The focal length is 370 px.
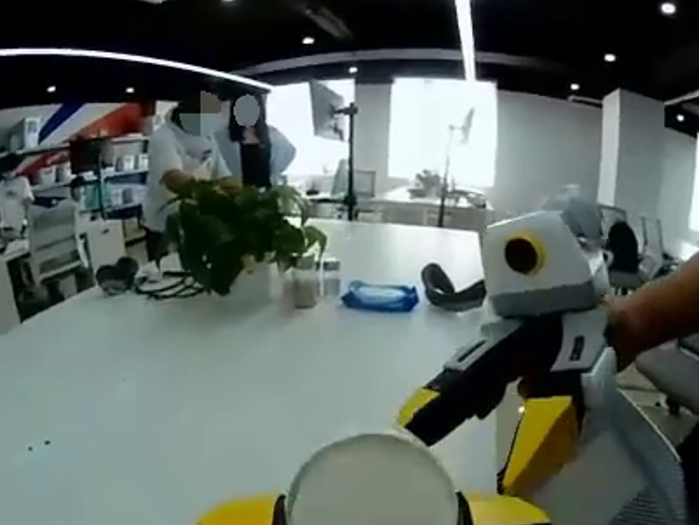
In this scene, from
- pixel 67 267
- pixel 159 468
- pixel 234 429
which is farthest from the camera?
pixel 67 267

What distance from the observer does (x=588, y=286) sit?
188 mm

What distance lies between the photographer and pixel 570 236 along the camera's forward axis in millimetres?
196

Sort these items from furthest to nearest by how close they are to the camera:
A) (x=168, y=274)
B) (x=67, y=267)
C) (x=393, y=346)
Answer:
(x=67, y=267) > (x=168, y=274) > (x=393, y=346)

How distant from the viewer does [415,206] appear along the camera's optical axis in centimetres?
361.8

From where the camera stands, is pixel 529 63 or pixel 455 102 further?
pixel 455 102

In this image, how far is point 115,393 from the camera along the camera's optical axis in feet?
1.64

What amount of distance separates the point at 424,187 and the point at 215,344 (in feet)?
12.76

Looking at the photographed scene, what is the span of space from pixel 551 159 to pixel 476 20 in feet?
7.86

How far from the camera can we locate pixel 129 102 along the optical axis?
5088 millimetres

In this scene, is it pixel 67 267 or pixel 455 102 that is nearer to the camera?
pixel 67 267

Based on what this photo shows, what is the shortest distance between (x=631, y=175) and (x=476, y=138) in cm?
237.2

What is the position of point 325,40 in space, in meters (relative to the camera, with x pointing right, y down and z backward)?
(-0.381, -3.234, -4.656)

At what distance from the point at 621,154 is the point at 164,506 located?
5.24m

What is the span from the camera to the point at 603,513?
8.50 inches

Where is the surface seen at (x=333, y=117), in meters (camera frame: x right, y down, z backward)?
(-0.106, -0.936, -2.252)

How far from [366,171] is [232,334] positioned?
464.8 cm

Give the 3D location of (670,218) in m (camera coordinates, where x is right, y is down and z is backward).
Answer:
(4.132, -0.788, -3.451)

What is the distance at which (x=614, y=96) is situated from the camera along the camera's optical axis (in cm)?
363.2

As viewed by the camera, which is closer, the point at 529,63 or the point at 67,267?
the point at 67,267

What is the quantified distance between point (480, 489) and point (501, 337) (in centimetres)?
23.8

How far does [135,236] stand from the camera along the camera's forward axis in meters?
4.88

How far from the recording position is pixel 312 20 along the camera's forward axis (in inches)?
150.98
